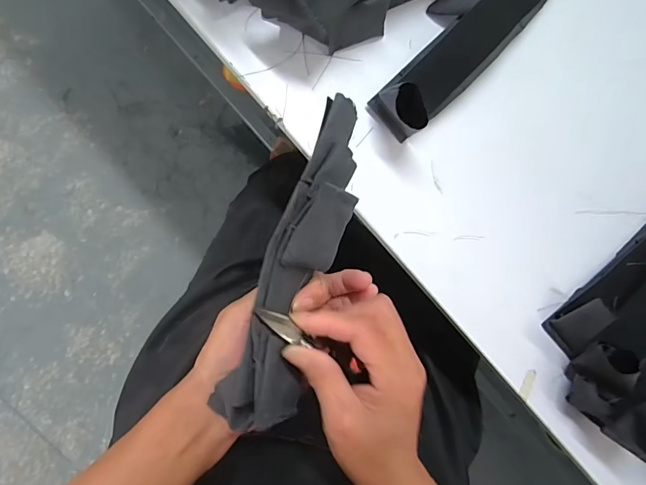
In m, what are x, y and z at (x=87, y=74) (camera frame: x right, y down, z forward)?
(-0.595, -0.426, 1.057)

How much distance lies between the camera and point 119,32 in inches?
40.40

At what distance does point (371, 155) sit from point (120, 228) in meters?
0.909

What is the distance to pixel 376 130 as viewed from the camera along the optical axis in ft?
1.190

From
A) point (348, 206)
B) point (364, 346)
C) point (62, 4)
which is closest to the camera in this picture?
point (364, 346)

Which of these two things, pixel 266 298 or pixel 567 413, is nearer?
pixel 266 298

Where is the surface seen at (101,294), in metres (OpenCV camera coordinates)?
(-0.575, 0.135, 1.083)

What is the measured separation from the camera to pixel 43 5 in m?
1.035

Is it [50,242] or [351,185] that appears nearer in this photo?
[351,185]

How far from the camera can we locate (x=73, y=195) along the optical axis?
1.068m

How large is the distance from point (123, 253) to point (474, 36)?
0.996 meters

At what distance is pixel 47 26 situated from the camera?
1.050 meters

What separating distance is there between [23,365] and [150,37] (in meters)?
0.885

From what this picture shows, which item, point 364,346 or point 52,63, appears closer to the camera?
point 364,346

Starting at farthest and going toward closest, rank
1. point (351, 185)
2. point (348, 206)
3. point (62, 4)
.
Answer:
1. point (62, 4)
2. point (351, 185)
3. point (348, 206)

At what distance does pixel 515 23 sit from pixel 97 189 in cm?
103.5

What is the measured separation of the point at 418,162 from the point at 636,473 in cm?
35.1

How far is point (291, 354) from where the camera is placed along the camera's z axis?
0.790 feet

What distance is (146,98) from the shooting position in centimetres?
106.7

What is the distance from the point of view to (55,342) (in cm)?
107.4

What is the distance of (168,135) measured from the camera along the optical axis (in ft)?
3.564

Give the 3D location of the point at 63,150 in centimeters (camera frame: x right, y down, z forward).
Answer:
(-66.0, -23.3, 106.1)

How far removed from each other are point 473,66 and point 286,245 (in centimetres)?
24.2
